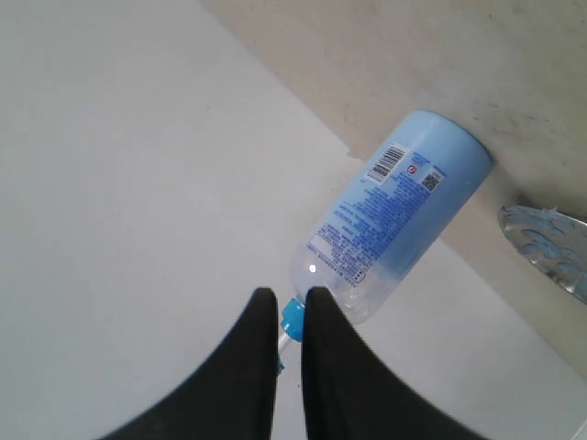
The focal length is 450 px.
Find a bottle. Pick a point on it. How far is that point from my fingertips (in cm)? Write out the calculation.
Where the fingertips would meet: pixel (289, 321), depth ≈ 12.0 cm
Bottle: pixel (404, 207), depth ≈ 35.7 cm
Forward = object depth - fingertip depth = 35.7 - 12.0 = 23.7 cm
Right of the fingertips ≈ 8.9 cm
Down from the fingertips ≈ -2.7 cm
Distance = sqrt(forward^2 + right^2 + down^2) = sqrt(23.7^2 + 8.9^2 + (-2.7)^2) = 25.5 cm
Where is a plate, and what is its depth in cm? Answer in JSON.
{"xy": [549, 244], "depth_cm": 43.7}
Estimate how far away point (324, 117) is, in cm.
65.4
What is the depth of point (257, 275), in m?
0.670
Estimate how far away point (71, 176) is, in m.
0.573
